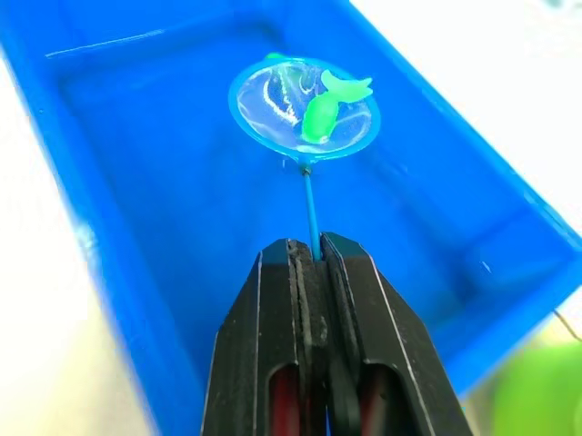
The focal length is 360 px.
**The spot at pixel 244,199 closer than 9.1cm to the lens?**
No.

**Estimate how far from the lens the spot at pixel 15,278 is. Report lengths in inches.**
Approximately 7.2in.

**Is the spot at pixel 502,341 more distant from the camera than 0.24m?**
No.

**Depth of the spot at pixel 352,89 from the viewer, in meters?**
Approximately 0.179m.

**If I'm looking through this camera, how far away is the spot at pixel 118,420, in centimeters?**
Approximately 15.8cm.

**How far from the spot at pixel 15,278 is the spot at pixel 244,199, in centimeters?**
Approximately 12.6cm.

